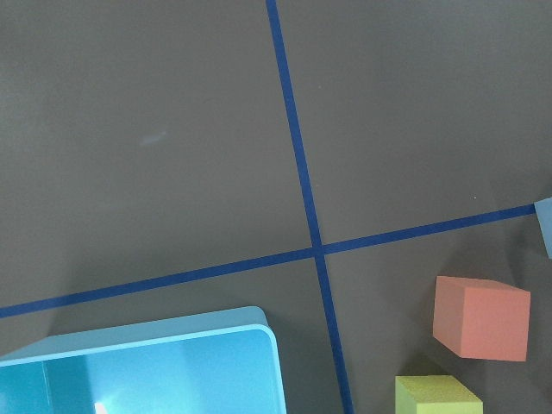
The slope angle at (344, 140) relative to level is 0 deg.
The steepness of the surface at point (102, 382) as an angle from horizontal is 1 deg.
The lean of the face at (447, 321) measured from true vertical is 1 deg.
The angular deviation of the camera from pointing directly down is 2 deg.
